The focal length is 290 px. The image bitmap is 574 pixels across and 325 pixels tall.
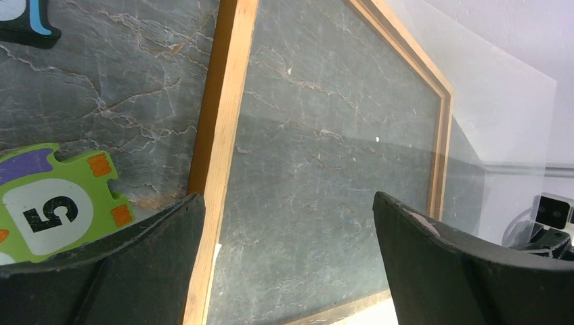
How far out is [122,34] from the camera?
148 mm

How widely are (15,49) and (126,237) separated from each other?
0.099 metres

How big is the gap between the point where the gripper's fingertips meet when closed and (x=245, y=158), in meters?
0.069

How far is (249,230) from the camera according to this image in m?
0.212

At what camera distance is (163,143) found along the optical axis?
0.542ft

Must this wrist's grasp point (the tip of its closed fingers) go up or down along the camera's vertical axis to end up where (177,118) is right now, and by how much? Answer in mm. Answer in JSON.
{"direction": "up", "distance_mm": 45}

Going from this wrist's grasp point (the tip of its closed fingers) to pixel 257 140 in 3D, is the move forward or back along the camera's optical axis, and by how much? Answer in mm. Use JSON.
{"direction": "forward", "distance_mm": 65}

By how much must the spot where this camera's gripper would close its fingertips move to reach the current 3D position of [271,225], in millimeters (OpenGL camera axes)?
(-14, -30, -79)

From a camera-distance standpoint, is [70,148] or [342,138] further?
[342,138]

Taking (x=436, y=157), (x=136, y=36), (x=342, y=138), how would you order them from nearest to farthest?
(x=136, y=36)
(x=342, y=138)
(x=436, y=157)

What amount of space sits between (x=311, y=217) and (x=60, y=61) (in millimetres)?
203

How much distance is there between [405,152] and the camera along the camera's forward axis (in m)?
0.405

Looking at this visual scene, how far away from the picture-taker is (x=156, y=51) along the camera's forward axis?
160 mm

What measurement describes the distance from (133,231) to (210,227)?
0.086 m

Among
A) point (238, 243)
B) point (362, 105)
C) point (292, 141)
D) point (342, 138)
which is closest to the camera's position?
point (238, 243)

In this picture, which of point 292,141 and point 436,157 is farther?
point 436,157

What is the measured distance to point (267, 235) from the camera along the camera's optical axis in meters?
0.226

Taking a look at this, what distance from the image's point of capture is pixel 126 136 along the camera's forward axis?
0.151 metres

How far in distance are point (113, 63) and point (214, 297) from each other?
15.2 cm

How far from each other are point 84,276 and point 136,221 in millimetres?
101

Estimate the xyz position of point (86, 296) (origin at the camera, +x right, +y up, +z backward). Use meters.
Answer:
(-0.045, -0.029, -0.063)

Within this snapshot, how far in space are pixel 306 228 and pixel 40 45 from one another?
210mm

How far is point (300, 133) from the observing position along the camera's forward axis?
0.813 ft

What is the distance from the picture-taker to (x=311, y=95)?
0.837ft

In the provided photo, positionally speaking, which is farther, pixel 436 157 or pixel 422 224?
pixel 436 157

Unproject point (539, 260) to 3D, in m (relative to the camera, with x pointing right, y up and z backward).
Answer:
(0.056, -0.022, -0.066)

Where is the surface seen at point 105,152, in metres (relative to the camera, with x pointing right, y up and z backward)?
(-0.083, 0.005, -0.130)
